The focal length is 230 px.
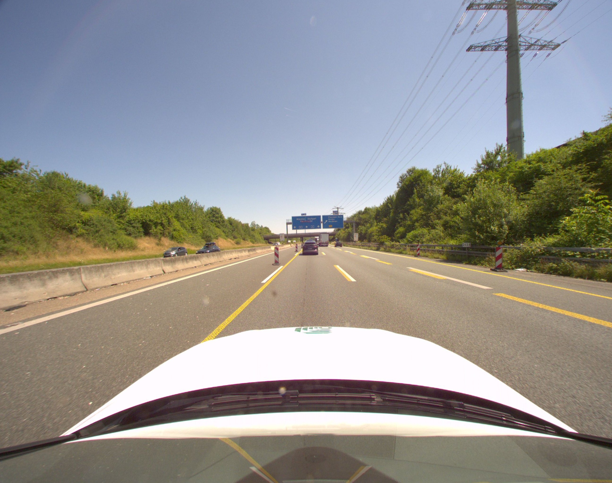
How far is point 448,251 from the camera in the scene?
1876cm

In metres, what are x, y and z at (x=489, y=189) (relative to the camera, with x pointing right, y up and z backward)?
(12.85, 3.57, -16.45)

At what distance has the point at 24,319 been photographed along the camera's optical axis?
15.5 ft

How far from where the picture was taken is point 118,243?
34733 mm

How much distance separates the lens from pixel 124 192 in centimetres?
4221

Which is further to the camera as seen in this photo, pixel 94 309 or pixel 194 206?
pixel 194 206

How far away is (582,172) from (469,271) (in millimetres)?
12967

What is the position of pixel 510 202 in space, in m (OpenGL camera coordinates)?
(13.11, 2.42, -15.01)

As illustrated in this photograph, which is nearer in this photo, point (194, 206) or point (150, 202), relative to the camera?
point (150, 202)

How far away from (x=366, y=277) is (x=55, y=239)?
125ft

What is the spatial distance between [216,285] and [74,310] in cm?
360

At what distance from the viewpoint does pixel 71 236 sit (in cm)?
3059

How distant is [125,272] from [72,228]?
3329cm

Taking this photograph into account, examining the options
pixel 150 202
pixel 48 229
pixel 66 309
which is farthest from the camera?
pixel 150 202

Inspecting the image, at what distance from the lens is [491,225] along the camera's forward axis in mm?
15111

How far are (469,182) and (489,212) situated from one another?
16.9 meters

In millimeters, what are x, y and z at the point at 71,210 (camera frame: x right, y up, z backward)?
(-30909, 3756, -29607)

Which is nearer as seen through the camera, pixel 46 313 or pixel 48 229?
pixel 46 313

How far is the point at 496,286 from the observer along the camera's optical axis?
7272 mm

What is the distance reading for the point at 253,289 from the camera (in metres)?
7.33

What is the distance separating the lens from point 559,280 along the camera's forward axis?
8.49 meters

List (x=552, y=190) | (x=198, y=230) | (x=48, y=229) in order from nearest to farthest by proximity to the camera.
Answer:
(x=552, y=190)
(x=48, y=229)
(x=198, y=230)

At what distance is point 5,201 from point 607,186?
52.1 m
